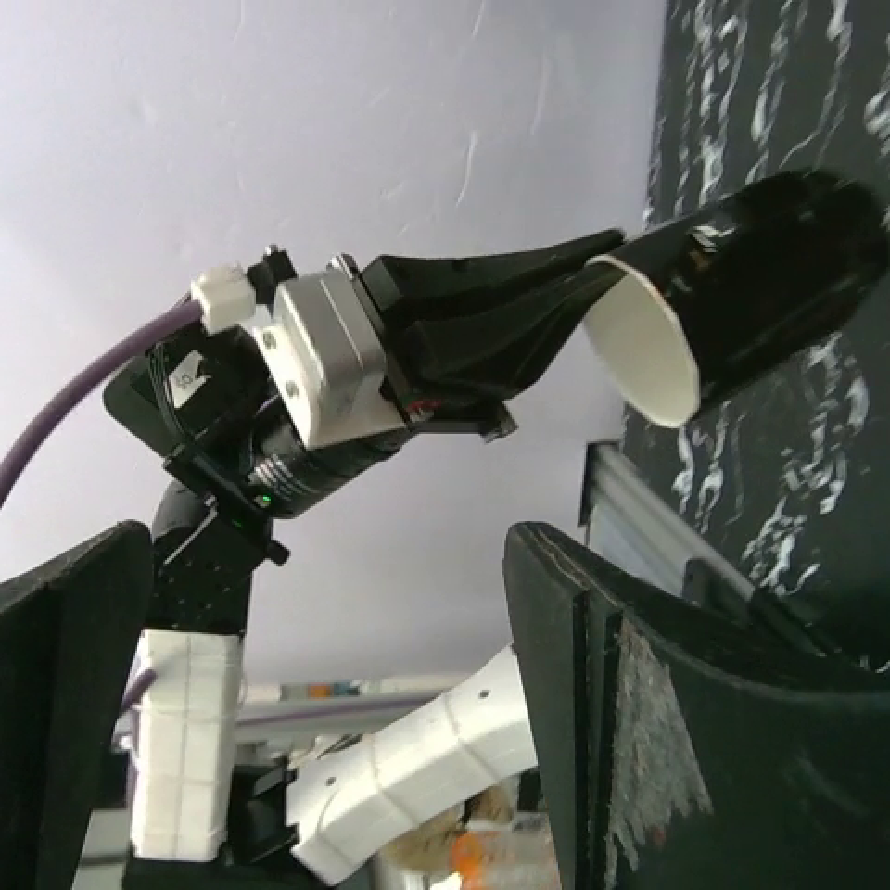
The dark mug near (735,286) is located 217 millimetres from the end effector's fingertips.
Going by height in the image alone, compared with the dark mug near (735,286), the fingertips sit lower.
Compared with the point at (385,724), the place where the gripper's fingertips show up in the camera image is higher.
